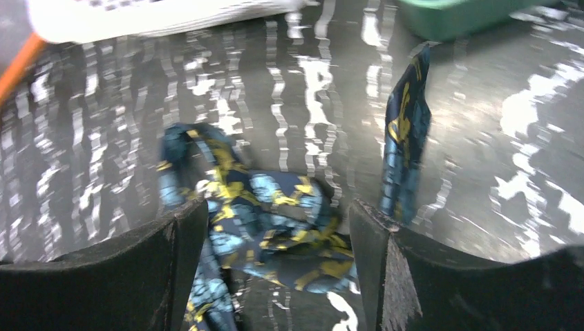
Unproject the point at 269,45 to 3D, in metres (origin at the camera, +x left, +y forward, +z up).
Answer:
(0.021, 0.287, 0.115)

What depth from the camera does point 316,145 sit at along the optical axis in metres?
0.270

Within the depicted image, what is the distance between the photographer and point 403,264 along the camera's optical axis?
0.078m

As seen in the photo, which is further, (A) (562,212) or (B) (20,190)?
(B) (20,190)

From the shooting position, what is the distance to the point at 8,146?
49.6 cm

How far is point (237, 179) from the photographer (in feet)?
0.923

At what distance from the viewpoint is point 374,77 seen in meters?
0.248

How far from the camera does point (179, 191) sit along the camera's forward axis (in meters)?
0.316

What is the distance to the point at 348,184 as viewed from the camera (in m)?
0.259

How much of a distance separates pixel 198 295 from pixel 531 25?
1.177 ft

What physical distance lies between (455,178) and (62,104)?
0.509 meters

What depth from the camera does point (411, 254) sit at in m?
0.076

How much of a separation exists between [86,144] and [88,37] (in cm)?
22.0

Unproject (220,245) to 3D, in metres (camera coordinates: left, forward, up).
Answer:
(0.072, 0.300, -0.080)

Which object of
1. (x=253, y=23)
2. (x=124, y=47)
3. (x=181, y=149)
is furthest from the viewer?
(x=124, y=47)

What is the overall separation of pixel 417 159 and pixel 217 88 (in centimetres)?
20.8

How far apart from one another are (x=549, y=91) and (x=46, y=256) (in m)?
0.642

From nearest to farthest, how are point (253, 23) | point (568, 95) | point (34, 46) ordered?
point (568, 95), point (253, 23), point (34, 46)

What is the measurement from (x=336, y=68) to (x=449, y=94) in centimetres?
9.3

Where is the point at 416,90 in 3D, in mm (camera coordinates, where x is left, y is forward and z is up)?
(-93, 224, 56)

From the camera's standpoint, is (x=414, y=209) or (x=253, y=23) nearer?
(x=414, y=209)

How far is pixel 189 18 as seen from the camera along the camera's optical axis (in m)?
0.202

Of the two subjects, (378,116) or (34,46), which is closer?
(378,116)
